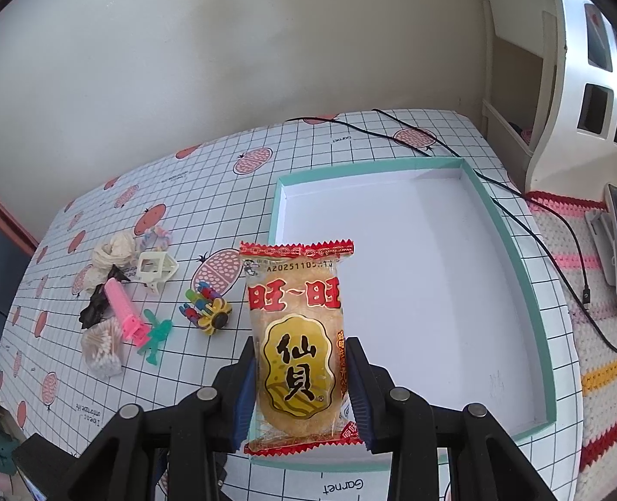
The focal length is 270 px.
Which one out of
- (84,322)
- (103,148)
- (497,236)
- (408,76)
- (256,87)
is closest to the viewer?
(497,236)

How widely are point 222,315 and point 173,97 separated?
55.7 centimetres

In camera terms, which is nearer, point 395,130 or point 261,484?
point 261,484

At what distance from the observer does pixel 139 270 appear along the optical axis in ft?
0.944

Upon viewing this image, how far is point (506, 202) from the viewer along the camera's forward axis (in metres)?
0.256

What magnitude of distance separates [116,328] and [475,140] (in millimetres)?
574

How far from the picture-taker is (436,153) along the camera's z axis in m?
0.332

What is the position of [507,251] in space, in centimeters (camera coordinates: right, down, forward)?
(18.8, -0.4, 20.1)

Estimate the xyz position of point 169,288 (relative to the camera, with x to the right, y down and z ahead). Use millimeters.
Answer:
(-170, 43, 291)

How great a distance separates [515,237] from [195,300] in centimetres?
33.5

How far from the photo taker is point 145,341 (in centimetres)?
24.0

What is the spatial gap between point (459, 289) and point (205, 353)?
24.4cm

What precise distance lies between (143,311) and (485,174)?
1.565 feet

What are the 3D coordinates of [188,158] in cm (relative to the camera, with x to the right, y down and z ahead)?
(-24.8, -19.7, 49.4)

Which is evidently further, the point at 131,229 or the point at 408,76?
the point at 408,76

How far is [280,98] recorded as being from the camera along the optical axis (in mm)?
508

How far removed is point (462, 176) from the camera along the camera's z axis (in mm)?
280

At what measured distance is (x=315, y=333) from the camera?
0.105 meters

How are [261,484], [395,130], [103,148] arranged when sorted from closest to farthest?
[261,484] < [395,130] < [103,148]

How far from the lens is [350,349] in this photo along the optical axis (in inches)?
4.17

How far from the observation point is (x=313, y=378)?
9.9cm

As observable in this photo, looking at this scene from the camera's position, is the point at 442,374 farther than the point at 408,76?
No

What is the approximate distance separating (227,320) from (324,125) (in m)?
0.368
